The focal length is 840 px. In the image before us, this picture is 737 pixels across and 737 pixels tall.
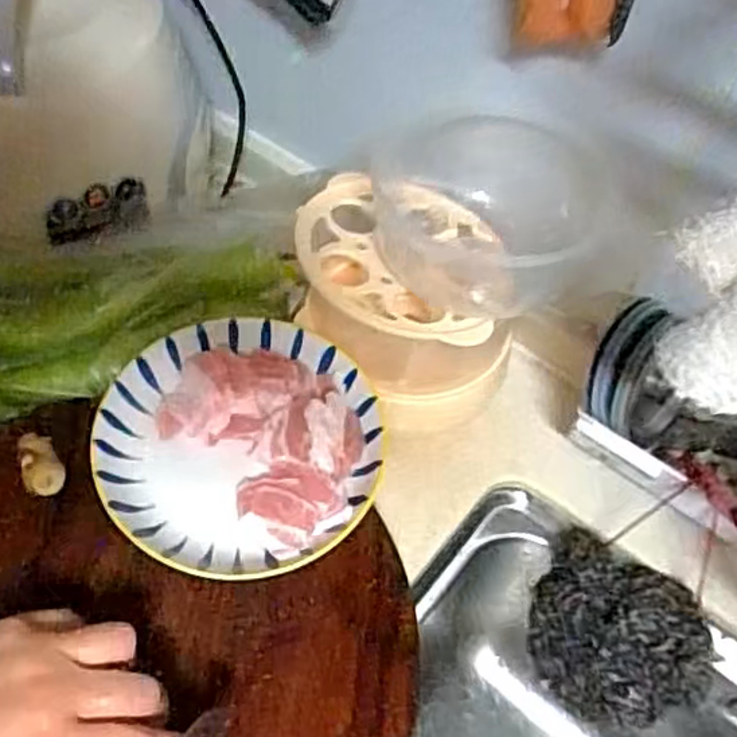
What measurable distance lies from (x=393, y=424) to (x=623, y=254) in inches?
7.15

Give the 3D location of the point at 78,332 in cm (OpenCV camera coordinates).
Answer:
(-18.7, -2.3, 52.3)

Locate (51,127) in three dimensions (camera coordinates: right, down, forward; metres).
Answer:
(-0.205, -0.157, 0.515)

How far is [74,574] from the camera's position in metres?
0.485

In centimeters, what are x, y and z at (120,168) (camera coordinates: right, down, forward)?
(-17.2, -13.9, 55.8)

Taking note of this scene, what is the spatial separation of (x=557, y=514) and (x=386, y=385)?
0.150 meters

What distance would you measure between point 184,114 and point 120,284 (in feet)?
0.507

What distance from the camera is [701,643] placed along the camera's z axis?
20.58 inches

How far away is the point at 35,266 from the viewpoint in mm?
531

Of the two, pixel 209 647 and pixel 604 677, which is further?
pixel 604 677

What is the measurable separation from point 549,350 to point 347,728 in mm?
324

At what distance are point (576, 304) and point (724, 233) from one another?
1.074 feet

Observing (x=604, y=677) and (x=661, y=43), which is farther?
(x=604, y=677)

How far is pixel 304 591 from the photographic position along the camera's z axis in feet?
1.575

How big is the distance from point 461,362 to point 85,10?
1.145ft

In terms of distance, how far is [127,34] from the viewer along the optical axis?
1.773 feet

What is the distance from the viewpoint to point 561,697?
554 mm

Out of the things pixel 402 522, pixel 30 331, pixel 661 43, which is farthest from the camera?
pixel 402 522

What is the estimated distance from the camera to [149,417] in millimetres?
531

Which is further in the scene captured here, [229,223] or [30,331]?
[229,223]

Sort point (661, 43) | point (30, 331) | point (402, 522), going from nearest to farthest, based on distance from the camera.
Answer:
point (661, 43) < point (30, 331) < point (402, 522)

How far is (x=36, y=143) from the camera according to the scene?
51.7 centimetres

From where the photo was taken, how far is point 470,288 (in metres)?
0.509
